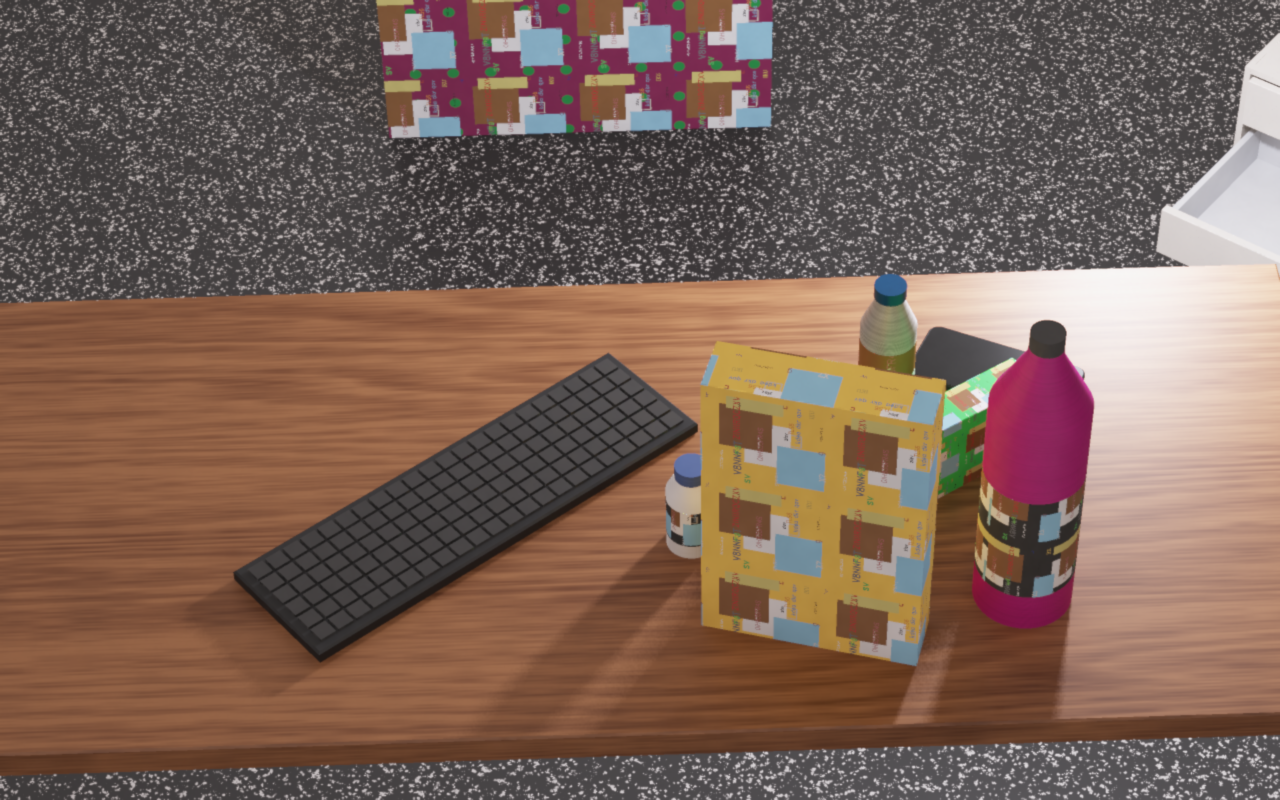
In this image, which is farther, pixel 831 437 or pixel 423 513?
pixel 423 513

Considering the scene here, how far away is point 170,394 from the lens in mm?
2913

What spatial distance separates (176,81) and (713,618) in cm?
229.8

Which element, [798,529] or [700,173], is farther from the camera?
[700,173]

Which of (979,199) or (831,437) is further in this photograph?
(979,199)

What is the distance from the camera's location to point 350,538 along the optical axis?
2.749 metres

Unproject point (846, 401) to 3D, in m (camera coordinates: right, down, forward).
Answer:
(0.166, 0.001, 2.470)

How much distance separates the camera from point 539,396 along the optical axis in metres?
2.882

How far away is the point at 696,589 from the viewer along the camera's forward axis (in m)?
2.721

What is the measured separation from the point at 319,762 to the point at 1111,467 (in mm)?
775

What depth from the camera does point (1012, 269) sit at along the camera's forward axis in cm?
438.4

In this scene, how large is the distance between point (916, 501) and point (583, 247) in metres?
1.969

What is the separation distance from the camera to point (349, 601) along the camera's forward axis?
2694 millimetres

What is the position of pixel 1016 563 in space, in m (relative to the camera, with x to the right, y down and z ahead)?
(0.322, 0.140, 2.626)

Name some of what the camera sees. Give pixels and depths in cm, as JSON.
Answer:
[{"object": "keyboard", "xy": [463, 506], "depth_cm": 277.6}]

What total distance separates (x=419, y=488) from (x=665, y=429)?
0.236 meters

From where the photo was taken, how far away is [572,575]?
2735 mm

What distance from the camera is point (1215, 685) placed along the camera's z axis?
8.629 feet
